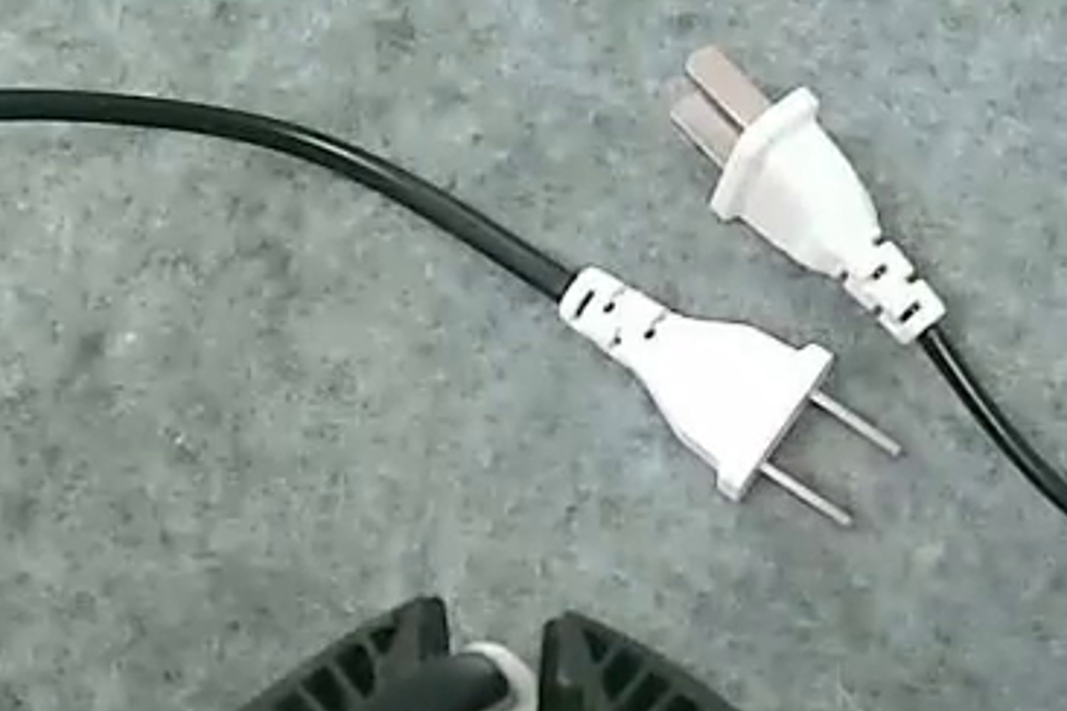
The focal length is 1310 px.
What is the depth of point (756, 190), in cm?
19.6
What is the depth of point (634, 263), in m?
0.209
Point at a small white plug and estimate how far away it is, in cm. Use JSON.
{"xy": [791, 182], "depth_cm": 19.1}
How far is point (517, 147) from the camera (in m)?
0.216
